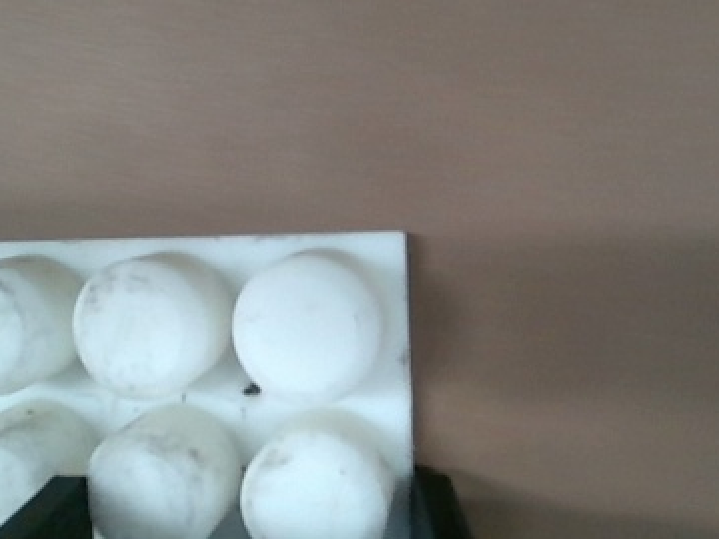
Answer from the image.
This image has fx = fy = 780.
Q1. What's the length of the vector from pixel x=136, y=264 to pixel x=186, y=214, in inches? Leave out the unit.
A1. 1.0

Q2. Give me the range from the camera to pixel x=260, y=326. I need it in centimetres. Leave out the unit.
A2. 13.1

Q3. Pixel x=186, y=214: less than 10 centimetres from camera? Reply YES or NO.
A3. NO

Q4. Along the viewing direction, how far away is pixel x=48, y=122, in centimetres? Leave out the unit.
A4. 16.1

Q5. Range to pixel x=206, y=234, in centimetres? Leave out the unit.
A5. 15.9

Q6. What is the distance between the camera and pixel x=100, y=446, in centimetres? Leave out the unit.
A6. 14.4

